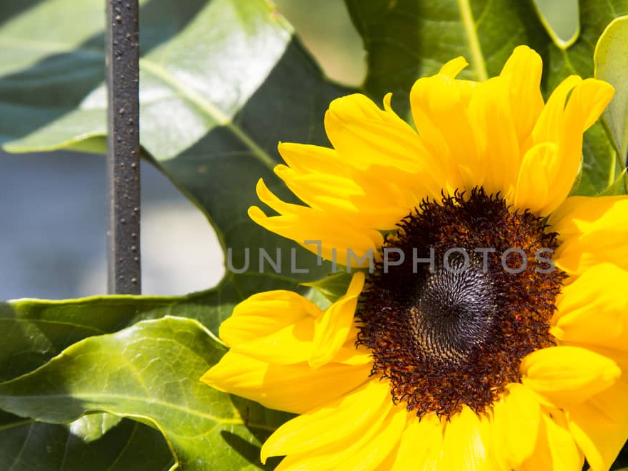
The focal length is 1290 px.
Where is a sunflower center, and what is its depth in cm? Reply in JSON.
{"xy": [460, 302], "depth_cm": 33.6}
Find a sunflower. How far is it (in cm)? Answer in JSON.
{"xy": [468, 315], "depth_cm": 33.3}
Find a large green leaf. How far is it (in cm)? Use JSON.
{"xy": [201, 443], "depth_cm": 33.6}
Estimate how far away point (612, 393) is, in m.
0.296
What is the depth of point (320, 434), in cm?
32.3
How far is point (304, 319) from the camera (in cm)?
32.9
